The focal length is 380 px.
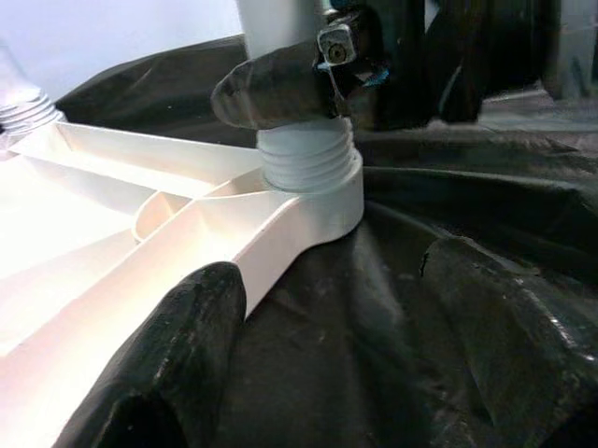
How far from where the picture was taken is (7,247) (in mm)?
238

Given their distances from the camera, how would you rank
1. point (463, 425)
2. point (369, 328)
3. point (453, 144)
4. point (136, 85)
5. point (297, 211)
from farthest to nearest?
point (136, 85)
point (453, 144)
point (297, 211)
point (369, 328)
point (463, 425)

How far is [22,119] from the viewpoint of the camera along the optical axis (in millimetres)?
314

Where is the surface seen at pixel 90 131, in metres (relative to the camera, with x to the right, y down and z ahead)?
(-0.170, -0.075, 0.301)

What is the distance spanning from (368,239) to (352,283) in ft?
0.097

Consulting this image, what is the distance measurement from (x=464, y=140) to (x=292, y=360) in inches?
6.98

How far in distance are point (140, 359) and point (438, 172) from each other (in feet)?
0.657

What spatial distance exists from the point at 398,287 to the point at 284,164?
75mm

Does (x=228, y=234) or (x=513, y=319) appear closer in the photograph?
(x=513, y=319)

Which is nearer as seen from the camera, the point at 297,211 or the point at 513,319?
the point at 513,319

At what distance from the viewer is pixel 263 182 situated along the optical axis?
0.204 m

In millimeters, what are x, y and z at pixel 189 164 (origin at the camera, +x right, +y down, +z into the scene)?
(-78, -41, 258)

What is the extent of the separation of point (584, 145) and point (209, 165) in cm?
22.1

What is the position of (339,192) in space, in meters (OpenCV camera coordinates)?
(0.017, -0.016, 0.184)

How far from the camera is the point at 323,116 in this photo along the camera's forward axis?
152mm

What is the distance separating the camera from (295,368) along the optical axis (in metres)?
0.148

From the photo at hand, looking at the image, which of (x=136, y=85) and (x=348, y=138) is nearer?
(x=348, y=138)

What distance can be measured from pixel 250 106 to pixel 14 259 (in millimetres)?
177

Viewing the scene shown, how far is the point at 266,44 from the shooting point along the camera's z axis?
0.156 metres

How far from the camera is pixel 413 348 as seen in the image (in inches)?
5.68

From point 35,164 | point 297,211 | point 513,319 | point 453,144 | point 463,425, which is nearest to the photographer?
point 513,319

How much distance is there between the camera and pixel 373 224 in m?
0.203

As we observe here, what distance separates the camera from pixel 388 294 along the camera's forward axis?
0.166 meters
